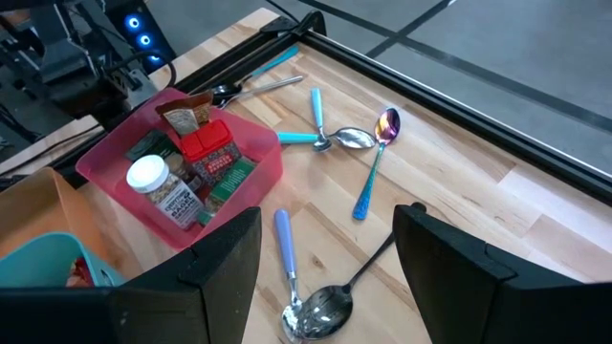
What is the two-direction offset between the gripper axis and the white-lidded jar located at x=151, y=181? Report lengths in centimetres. 17.7 centimetres left, 7.4 centimetres down
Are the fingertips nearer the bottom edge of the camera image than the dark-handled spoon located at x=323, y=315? no
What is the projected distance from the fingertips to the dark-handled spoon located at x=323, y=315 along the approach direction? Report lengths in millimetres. 145 millimetres
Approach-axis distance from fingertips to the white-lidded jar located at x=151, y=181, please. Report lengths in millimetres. 216 millimetres
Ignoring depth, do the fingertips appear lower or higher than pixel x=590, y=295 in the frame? higher
